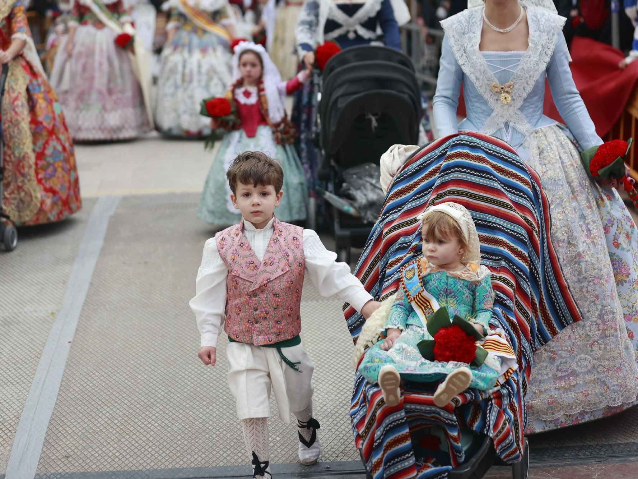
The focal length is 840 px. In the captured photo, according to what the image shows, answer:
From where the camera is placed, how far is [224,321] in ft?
10.6

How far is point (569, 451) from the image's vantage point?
3.53 metres

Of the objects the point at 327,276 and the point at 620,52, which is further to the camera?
the point at 620,52

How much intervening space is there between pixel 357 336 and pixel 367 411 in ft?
2.06

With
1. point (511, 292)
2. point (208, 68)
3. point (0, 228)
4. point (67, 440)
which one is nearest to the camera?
point (511, 292)

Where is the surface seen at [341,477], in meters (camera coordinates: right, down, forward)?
(0.09, 0.96, 3.39)

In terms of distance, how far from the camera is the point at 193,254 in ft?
20.4

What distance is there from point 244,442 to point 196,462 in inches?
9.2

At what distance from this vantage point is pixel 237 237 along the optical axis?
124 inches

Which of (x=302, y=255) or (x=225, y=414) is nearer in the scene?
(x=302, y=255)

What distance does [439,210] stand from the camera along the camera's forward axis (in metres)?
2.83

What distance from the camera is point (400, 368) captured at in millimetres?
2568

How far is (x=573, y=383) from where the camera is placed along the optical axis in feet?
11.5

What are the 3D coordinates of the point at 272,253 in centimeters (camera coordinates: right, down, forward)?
(-17, 5, 311)

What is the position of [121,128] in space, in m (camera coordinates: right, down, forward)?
(-2.31, -1.30, 9.82)

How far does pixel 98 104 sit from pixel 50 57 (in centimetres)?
151

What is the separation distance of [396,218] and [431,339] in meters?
0.80

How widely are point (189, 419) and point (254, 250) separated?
1.18 m

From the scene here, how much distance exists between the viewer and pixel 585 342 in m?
3.53

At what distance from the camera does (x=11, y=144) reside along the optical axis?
20.7 ft

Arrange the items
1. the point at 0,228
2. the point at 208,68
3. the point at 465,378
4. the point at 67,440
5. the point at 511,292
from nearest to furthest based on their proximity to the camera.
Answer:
1. the point at 465,378
2. the point at 511,292
3. the point at 67,440
4. the point at 0,228
5. the point at 208,68

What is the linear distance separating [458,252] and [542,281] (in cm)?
54

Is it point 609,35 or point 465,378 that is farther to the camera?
point 609,35
